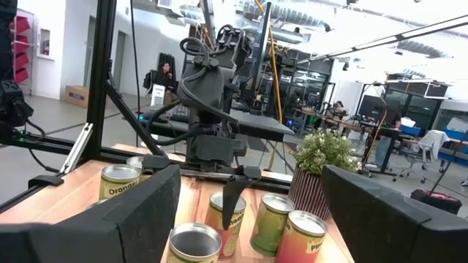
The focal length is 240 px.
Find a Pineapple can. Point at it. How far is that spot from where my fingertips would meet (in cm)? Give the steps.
Where the fingertips would meet: at (255, 173), depth ≈ 10.9 cm
Pineapple can: at (212, 214), depth ≈ 40.1 cm
Ahead = object depth − fingertip depth = 40.1 − 10.9 = 29.2 cm
Right of the fingertips ≈ -4.5 cm
Down from the fingertips ≈ 12.0 cm
Total distance = √(ahead² + right² + down²) = √(29.2² + (-4.5)² + 12.0²) = 31.9 cm
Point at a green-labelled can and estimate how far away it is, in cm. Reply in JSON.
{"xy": [276, 205], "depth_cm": 44.4}
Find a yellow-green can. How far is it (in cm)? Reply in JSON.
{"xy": [119, 174], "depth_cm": 42.5}
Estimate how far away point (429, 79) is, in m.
4.82
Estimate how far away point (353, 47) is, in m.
4.82
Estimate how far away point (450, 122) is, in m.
4.83
